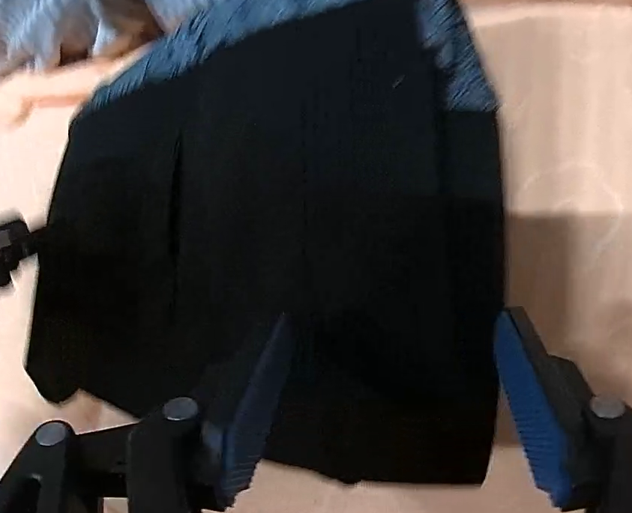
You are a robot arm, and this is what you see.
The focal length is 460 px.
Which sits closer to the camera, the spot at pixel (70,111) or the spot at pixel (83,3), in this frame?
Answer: the spot at pixel (83,3)
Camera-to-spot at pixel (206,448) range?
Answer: 2.9 inches
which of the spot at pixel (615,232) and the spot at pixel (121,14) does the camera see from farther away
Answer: the spot at pixel (121,14)
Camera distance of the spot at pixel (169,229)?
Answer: 7.6 inches
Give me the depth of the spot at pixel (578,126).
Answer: 7.1 inches
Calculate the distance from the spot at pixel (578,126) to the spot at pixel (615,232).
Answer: 2.1 inches
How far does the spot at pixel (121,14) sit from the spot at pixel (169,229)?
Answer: 7.4 inches
